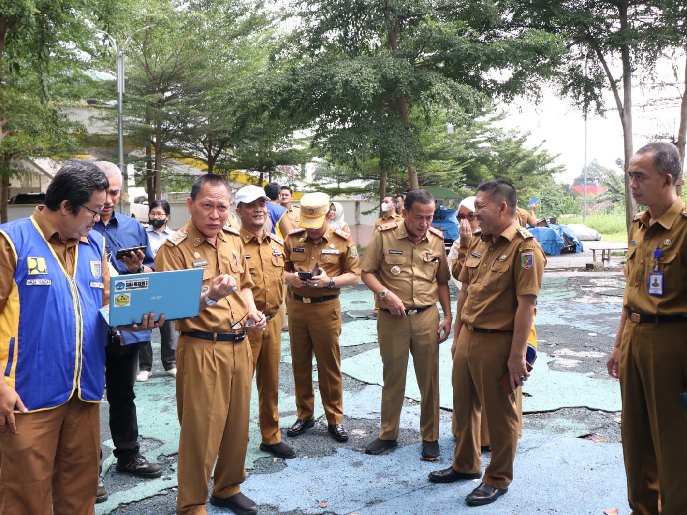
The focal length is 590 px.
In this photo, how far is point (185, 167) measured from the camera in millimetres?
25828

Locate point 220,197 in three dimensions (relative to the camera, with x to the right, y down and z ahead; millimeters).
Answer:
(-662, -320, 3172)

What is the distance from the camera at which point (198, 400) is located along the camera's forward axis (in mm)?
3029

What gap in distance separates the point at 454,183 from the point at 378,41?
832cm

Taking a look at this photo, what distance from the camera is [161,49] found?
61.4ft

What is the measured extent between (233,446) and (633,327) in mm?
2166

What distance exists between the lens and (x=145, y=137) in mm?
19656

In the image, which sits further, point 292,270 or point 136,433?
point 292,270

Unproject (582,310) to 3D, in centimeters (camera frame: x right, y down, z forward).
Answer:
(356, 80, 880)

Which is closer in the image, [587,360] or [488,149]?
[587,360]

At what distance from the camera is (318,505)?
3.28 metres

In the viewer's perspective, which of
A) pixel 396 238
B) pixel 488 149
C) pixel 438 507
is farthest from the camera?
pixel 488 149

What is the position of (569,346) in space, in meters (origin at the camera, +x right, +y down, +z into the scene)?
(2.53, 1.00, 6.62)

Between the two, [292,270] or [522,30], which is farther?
[522,30]

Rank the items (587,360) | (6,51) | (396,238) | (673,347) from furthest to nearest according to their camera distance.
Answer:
(6,51) → (587,360) → (396,238) → (673,347)

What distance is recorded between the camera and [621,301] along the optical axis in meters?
9.62

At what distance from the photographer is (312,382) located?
175 inches

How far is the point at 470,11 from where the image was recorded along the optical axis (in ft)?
49.5

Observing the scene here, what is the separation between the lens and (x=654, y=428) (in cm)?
285

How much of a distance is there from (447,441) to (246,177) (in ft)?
65.3

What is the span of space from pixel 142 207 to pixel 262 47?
6856 millimetres

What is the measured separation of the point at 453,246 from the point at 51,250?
3.29 m

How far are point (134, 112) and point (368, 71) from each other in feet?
27.9
